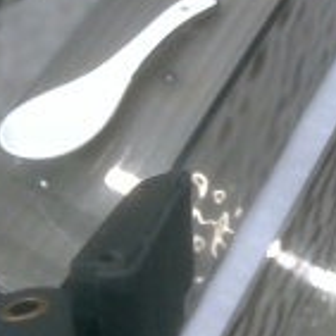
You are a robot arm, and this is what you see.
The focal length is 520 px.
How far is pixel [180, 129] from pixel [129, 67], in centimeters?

Approximately 4.2 cm.

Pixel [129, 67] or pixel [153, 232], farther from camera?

Pixel [129, 67].

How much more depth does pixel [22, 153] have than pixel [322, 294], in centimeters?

Approximately 5.2 cm.

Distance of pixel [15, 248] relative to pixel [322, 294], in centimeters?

Approximately 14.5 cm.

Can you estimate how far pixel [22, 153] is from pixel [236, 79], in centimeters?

Approximately 11.9 cm.

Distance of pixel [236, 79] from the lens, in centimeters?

Approximately 17.6 cm.

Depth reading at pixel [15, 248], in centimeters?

Approximately 26.2 cm.

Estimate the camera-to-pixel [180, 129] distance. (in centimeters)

Approximately 26.4 cm.

